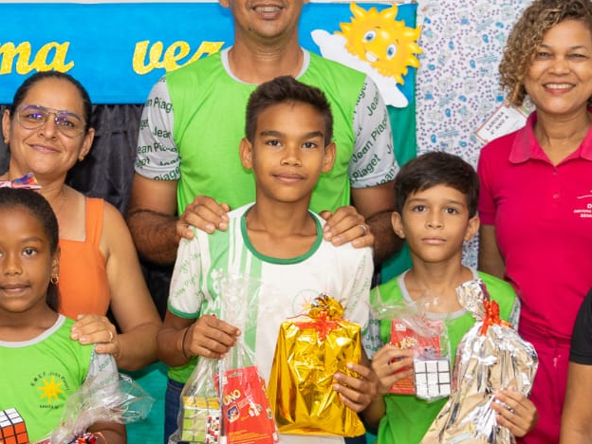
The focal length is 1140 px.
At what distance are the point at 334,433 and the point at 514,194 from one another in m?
0.85

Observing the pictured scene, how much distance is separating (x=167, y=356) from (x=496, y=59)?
1.42 m

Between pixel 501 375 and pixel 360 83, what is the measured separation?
87 centimetres

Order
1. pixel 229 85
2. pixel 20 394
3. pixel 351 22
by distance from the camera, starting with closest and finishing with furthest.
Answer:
pixel 20 394
pixel 229 85
pixel 351 22

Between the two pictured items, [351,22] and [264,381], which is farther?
[351,22]

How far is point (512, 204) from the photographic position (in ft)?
9.82

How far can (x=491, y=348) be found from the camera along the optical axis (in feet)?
8.80

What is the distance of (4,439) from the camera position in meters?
2.36

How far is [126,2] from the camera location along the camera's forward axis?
3.90 m

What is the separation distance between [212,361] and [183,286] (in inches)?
7.7

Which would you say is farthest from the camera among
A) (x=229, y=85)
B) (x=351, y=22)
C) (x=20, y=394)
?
(x=351, y=22)

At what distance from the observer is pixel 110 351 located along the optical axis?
263cm

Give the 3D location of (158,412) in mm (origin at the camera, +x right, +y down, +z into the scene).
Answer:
(-397, 552, 3250)

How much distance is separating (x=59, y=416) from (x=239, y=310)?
48cm

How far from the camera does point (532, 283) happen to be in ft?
9.63

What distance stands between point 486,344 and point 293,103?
0.71 m

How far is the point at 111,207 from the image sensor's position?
2.93 m

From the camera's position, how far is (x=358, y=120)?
9.97 feet

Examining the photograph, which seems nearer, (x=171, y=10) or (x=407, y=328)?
(x=407, y=328)

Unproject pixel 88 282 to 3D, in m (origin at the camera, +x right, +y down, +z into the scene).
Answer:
(-0.52, 0.15, 2.81)

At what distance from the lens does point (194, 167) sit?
296cm

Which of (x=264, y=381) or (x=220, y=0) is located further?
(x=220, y=0)

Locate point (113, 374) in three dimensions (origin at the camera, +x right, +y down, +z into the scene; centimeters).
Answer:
(-42, 35, 258)
